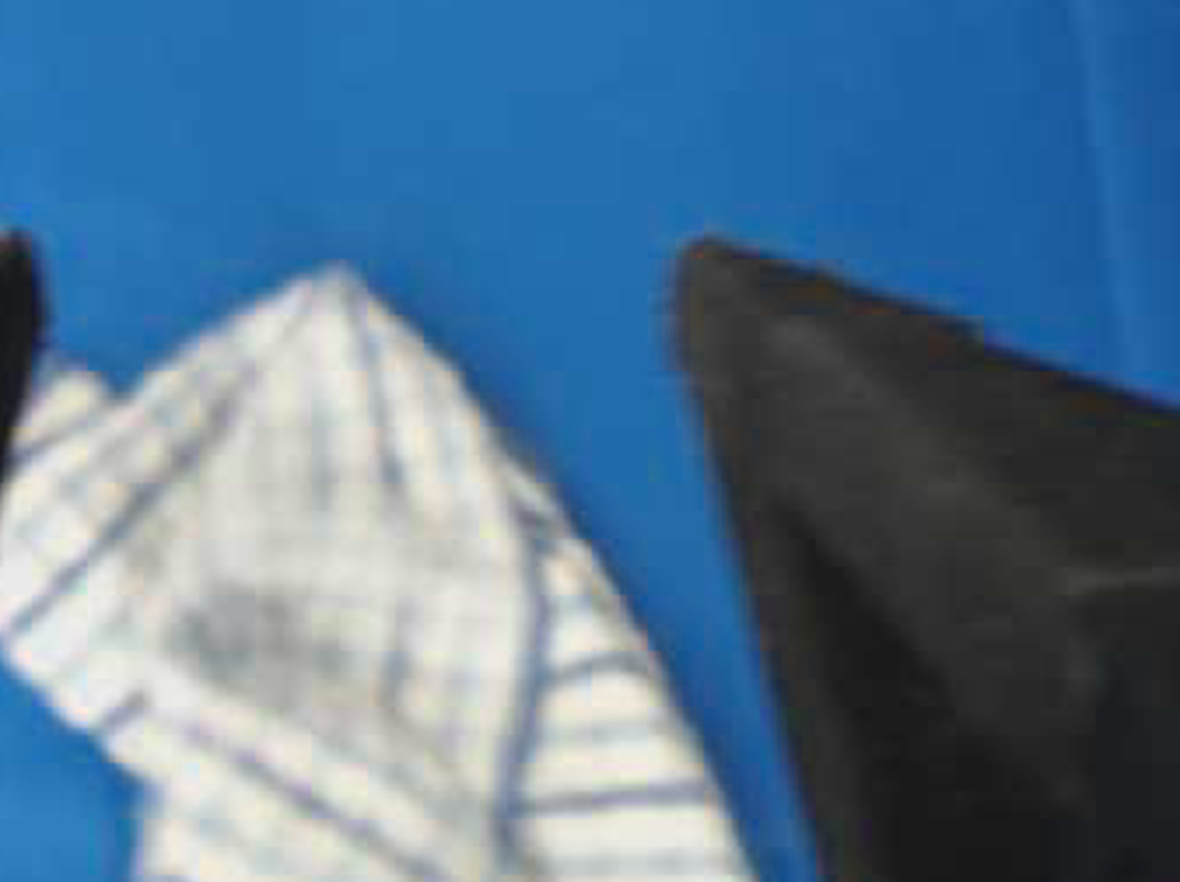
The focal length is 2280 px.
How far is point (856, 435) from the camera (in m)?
0.114
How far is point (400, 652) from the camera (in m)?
0.459
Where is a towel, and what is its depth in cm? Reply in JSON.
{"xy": [337, 677], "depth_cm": 45.7}
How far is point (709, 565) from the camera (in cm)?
48.6
